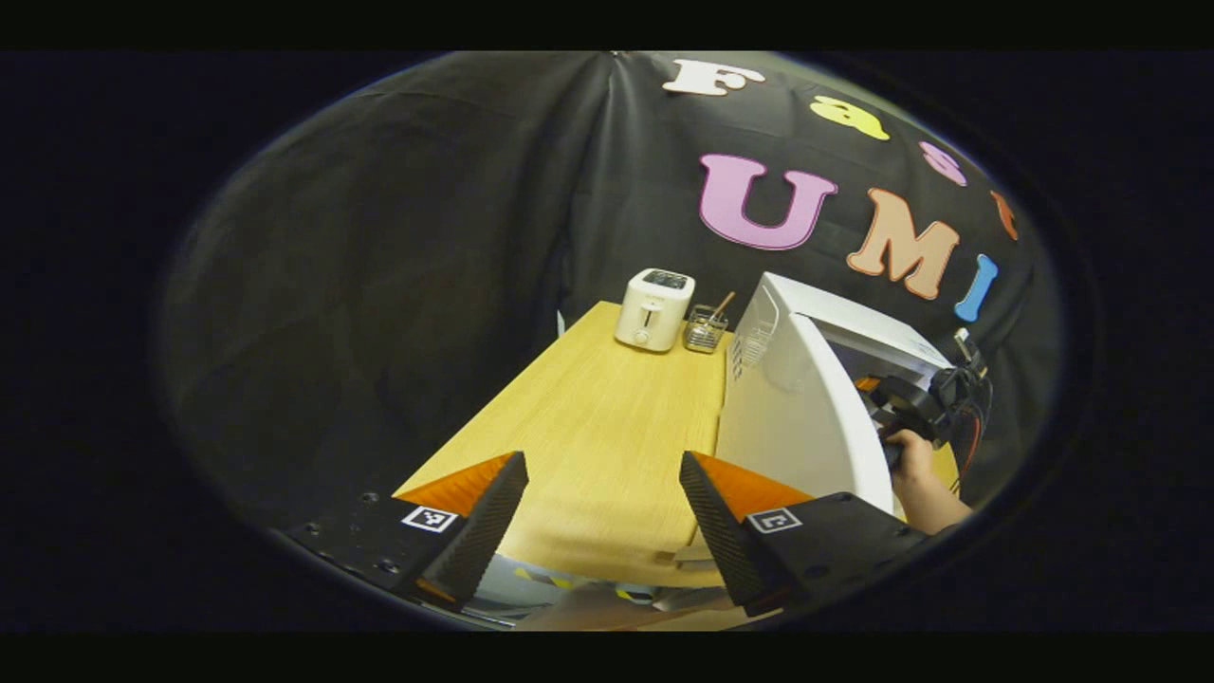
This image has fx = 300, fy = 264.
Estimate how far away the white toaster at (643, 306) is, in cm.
62.4
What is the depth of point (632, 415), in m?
0.480
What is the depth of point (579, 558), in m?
0.249
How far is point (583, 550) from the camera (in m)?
0.259
